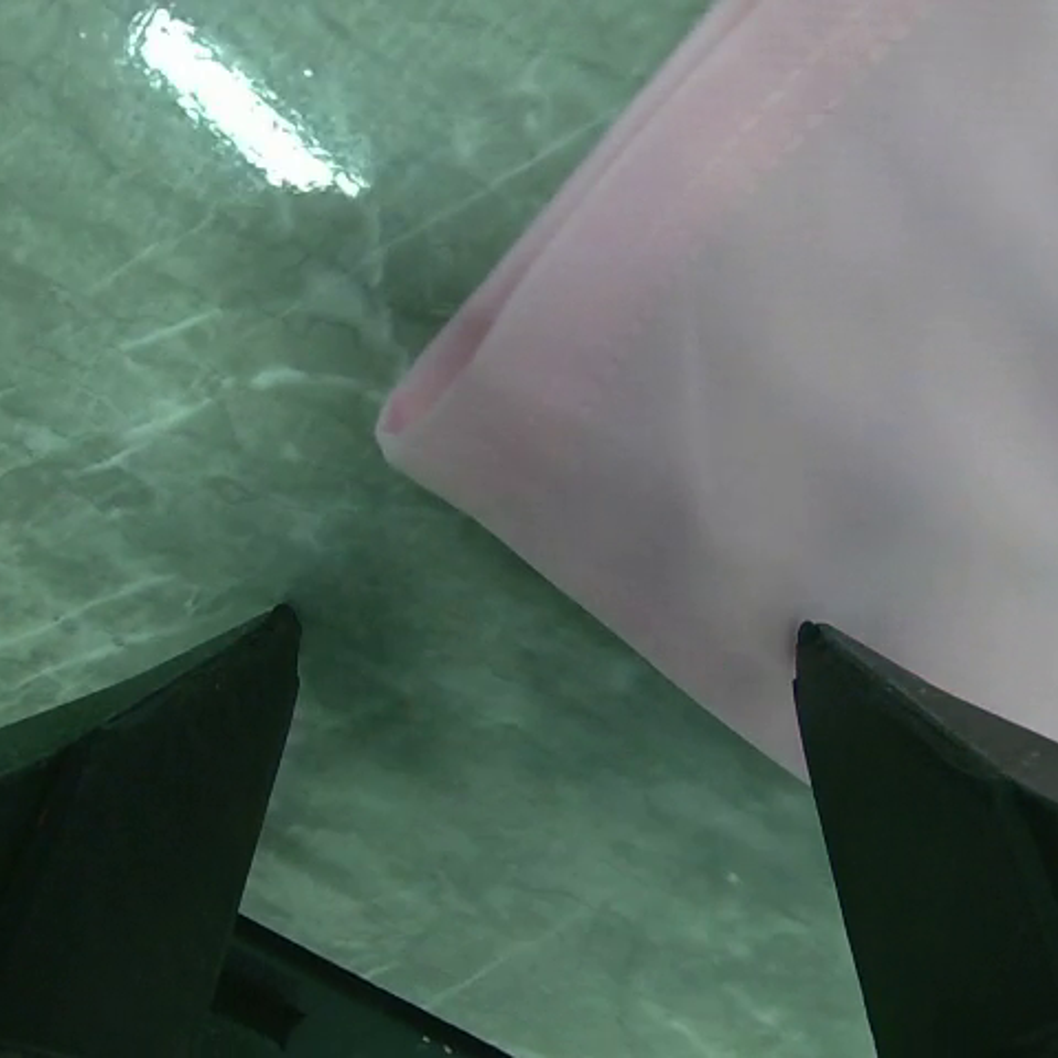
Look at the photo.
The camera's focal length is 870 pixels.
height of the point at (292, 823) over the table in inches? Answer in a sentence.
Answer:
Its height is 0.0 inches.
